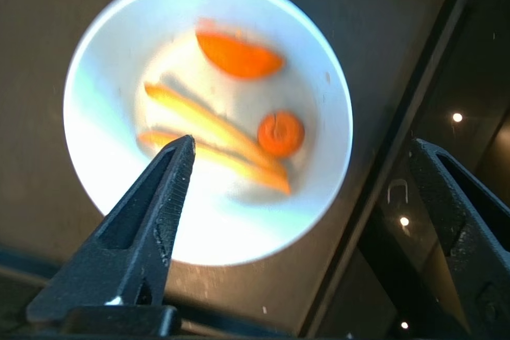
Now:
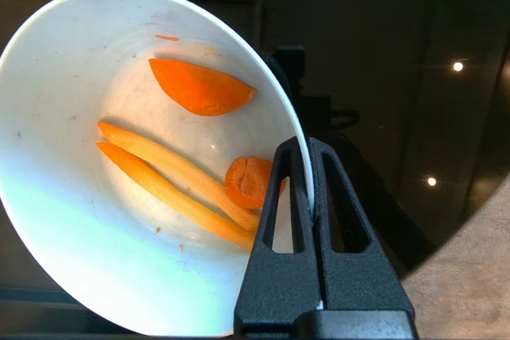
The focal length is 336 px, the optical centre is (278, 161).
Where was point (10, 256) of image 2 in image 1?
[14, 196]
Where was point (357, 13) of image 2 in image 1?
out of view
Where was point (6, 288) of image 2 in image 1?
out of view
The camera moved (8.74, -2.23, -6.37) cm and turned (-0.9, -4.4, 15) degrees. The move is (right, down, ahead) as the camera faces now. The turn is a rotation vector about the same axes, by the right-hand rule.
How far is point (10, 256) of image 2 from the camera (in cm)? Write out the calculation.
Same point in image 1: (14, 196)
Lens distortion: small
Without the rotation = (14, 196) rotated by (0.9, 4.4, -15) degrees = (70, 249)
Shift in x = 70 − 10 = 60 px
Pixels from centre = 70 − 278 = -208 px
Depth = (focal length × move right − pixels from centre × move ahead) ÷ shift = (336 × 8.74 − (-208) × (-6.37)) ÷ 60 = (2936.64 − 1324.96) ÷ 60 = 1611.68 ÷ 60 = 26.9 cm
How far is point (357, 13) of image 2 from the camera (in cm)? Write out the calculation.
Same point in image 1: out of view, so can't triangulate
Depth by eye ≈ 21.7 cm
